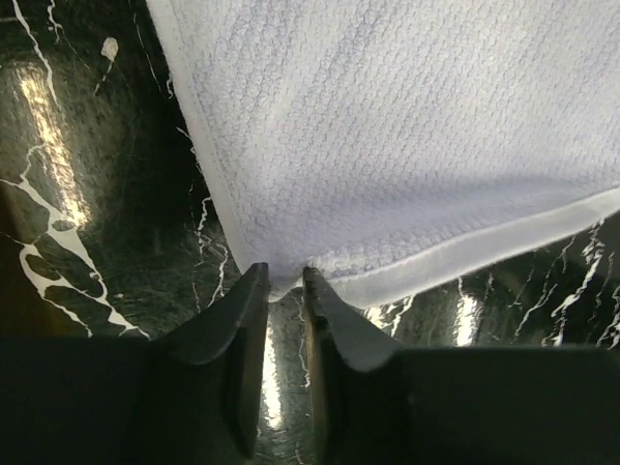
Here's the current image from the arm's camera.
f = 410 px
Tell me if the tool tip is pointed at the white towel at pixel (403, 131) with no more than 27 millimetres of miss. no
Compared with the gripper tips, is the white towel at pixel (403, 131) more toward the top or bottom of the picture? top
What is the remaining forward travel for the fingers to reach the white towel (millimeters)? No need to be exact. 56
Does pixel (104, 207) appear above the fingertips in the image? yes
